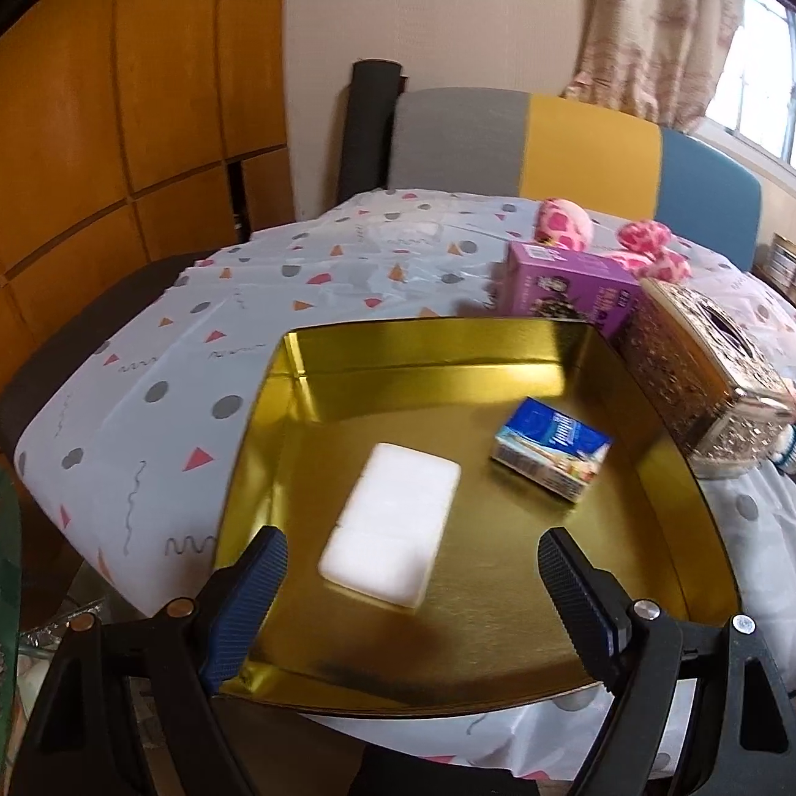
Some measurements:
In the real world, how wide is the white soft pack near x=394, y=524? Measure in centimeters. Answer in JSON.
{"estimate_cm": 5.8}
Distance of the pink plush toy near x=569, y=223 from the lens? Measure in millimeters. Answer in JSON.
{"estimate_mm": 348}
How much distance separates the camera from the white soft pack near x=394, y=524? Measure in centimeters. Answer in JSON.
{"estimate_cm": 20.5}
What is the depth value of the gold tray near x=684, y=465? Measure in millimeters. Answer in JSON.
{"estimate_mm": 195}
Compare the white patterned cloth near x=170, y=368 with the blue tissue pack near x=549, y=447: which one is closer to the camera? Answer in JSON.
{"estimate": "blue tissue pack"}
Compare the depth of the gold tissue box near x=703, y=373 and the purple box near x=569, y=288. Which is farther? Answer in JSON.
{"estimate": "purple box"}
